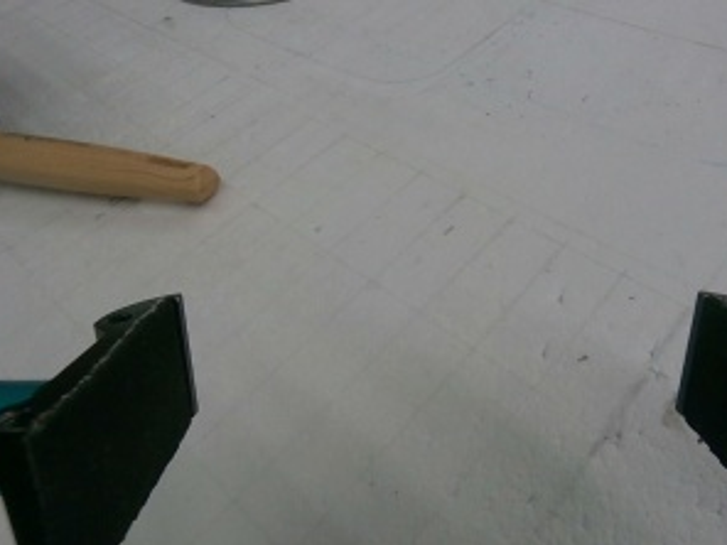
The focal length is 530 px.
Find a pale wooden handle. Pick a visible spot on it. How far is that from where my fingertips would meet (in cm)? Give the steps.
Where the fingertips would meet: pixel (419, 335), depth ≈ 11.2 cm
Pale wooden handle: pixel (57, 165), depth ≈ 19.2 cm
Ahead = object depth - fingertip depth = 19.2 - 11.2 = 8.0 cm
Right of the fingertips ≈ -12.5 cm
Down from the fingertips ≈ -5.6 cm
Straight-line distance = √(ahead² + right² + down²) = √(8.0² + (-12.5)² + (-5.6)²) = 15.9 cm
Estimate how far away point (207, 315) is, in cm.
15.9
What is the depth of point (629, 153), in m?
0.187
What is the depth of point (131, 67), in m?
0.260
